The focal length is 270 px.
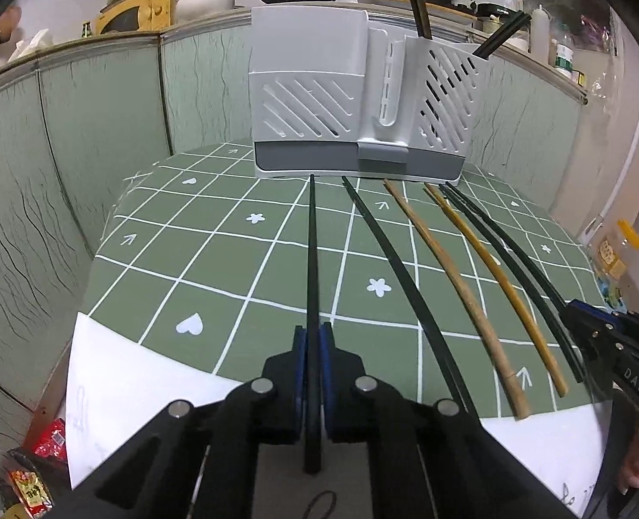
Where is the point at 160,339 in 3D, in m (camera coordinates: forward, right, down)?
(0.117, -0.084, 0.042)

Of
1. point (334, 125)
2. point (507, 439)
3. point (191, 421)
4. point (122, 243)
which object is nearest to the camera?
point (191, 421)

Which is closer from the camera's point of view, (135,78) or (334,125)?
(334,125)

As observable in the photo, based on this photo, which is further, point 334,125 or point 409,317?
point 334,125

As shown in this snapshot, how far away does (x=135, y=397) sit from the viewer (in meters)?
0.089

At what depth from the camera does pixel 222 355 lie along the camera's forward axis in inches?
4.54

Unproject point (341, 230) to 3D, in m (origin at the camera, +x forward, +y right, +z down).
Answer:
(0.194, 0.016, -0.021)

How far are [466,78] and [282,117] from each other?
0.194 m

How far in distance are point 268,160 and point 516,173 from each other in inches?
29.89

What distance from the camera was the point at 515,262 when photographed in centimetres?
18.1

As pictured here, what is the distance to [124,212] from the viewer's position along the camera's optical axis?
20.1 centimetres

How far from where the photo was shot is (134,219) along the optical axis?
0.194 m

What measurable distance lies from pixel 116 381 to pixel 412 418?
0.132 metres

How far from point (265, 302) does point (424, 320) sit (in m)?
0.089

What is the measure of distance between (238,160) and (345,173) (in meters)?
0.132

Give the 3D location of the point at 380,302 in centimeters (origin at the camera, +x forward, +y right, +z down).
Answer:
(14.6, 3.4, 2.4)

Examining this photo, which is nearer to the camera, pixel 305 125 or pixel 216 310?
pixel 216 310

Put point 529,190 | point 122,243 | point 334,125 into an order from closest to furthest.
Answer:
point 122,243 < point 334,125 < point 529,190

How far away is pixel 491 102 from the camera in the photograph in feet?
1.651

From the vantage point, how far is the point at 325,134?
23.5cm

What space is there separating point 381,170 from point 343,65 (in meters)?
0.118

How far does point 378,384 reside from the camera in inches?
2.99

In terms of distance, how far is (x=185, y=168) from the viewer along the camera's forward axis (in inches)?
10.70
